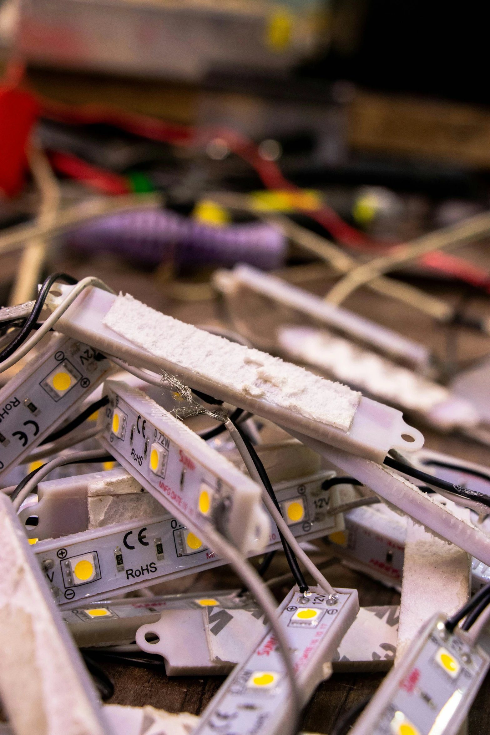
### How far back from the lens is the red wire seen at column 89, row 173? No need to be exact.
Around 39 cm

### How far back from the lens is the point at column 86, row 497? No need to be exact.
Around 16 cm

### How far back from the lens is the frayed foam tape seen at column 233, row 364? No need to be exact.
Around 15 cm

